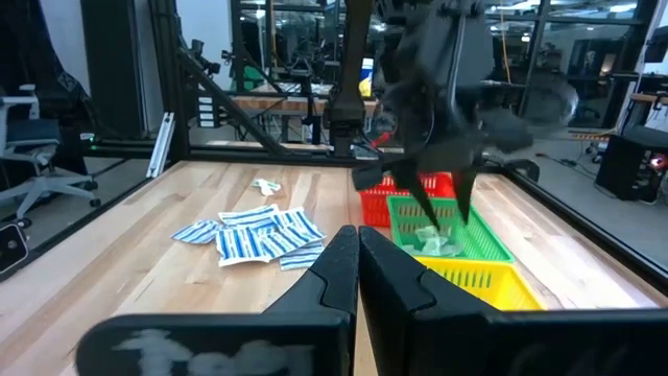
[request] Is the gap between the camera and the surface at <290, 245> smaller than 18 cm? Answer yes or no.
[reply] no
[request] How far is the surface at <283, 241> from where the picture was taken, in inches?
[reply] around 17.3 in
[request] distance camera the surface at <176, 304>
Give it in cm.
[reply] around 33.6 cm
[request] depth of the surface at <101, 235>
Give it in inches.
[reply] around 17.7 in
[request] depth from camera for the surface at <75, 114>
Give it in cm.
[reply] around 74.3 cm
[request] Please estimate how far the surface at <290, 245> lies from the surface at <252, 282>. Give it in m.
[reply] around 0.075 m
